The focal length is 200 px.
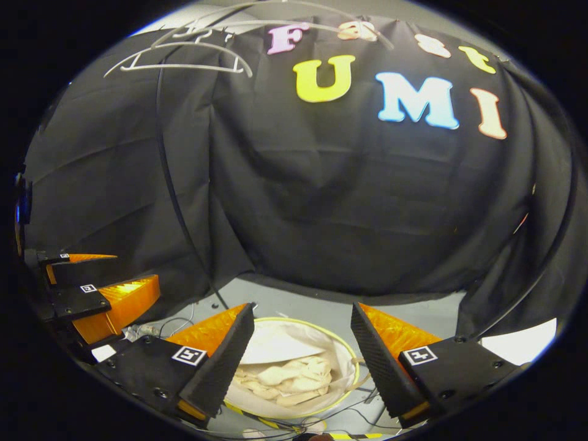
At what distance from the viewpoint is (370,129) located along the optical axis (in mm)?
646

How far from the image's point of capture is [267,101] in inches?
29.12

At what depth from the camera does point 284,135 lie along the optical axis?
2.504 ft

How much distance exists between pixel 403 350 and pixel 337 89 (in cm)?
90.4

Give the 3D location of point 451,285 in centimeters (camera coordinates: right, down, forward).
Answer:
(87.7, 41.0, 77.3)

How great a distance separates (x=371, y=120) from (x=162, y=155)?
735mm

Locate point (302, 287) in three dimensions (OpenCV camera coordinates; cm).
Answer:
(4.5, 40.4, 98.7)

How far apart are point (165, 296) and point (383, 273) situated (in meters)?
1.127

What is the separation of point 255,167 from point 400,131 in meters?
0.640

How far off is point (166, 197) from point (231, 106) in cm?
58.3

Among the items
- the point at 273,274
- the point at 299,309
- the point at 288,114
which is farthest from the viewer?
the point at 273,274

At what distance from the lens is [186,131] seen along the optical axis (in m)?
0.740

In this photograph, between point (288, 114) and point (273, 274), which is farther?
point (273, 274)

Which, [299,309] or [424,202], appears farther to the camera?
[299,309]

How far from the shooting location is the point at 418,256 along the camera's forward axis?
0.747m

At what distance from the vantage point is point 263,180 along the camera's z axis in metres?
0.848

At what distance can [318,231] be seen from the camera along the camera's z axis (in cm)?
83.9

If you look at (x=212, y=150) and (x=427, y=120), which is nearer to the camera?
(x=427, y=120)

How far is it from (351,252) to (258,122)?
2.573 feet

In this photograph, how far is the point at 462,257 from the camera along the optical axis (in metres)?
0.685

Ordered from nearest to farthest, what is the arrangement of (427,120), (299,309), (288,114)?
(427,120), (288,114), (299,309)

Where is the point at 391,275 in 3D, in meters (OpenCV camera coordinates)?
(0.460, 0.298, 0.817)

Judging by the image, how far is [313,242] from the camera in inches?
33.90
